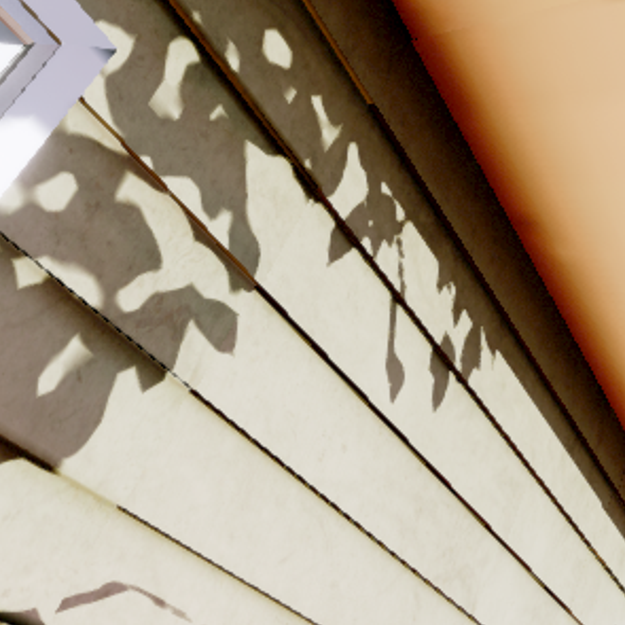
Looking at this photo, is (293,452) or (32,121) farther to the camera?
(293,452)

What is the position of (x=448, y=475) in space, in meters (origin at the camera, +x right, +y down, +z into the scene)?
(0.36, 0.45, 1.92)

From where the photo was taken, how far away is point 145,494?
3.98ft

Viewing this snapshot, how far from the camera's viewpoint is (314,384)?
59.6 inches

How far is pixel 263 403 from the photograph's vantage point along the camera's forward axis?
1401 mm

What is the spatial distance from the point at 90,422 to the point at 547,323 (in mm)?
1572

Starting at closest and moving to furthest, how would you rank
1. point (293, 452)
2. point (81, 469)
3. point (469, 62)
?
point (81, 469)
point (293, 452)
point (469, 62)

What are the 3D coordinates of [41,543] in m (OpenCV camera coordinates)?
(-0.46, 0.39, 1.08)

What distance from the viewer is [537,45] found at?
147 cm

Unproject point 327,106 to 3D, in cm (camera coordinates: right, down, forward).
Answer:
(2, -43, 144)

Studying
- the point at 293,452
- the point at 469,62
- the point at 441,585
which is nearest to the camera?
the point at 293,452

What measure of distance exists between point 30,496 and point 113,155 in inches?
23.0

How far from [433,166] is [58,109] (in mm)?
970

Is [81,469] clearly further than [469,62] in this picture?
No

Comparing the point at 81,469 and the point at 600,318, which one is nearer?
the point at 81,469

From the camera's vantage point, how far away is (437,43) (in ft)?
5.20

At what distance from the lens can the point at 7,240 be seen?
39.4 inches

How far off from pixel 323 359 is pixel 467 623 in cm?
113

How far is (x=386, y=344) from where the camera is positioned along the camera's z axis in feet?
5.49

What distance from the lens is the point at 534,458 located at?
227 cm

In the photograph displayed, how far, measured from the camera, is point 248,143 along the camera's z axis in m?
1.31

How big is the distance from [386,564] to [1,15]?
152 centimetres

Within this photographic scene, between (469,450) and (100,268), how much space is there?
1284mm
